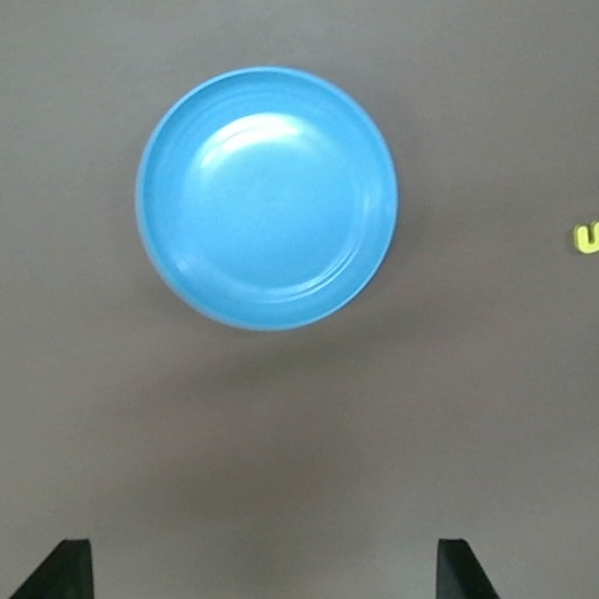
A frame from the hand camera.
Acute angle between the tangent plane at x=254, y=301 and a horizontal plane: 24°
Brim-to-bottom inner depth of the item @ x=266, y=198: 0.02 m
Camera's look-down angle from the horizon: 74°
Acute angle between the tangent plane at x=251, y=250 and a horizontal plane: 1°
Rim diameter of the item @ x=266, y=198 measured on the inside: 0.19 m
